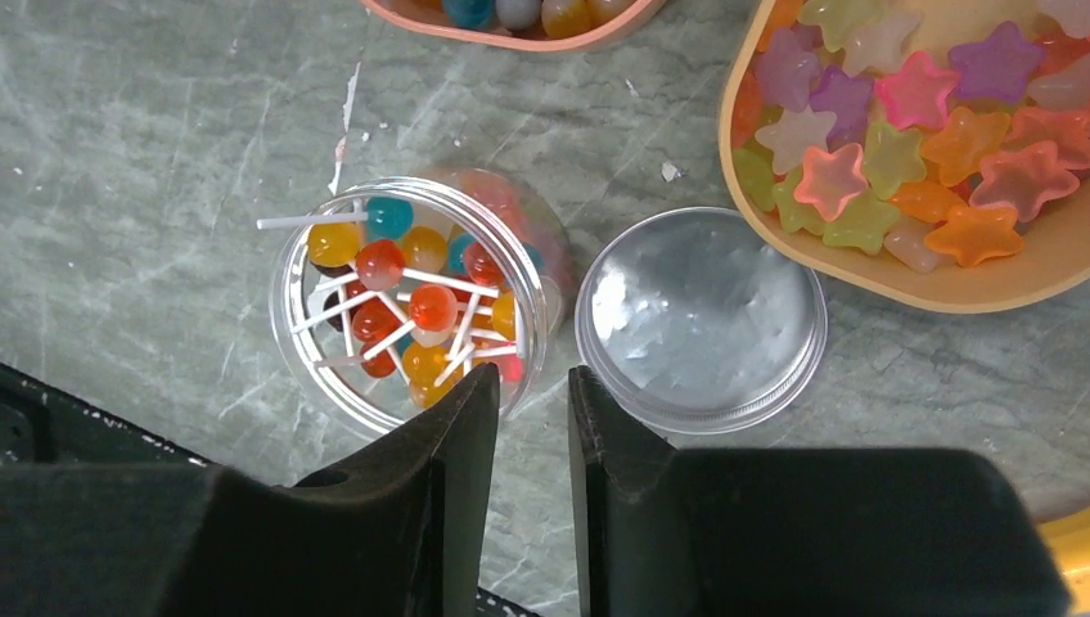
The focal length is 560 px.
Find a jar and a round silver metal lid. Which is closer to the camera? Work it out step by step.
Jar: pixel (482, 211), depth ≈ 16.2 cm
Round silver metal lid: pixel (702, 327), depth ≈ 20.5 cm
Comparison: 16.2 < 20.5
Answer: jar
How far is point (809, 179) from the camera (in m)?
0.156
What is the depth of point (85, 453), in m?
0.309
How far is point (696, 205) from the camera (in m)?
0.190
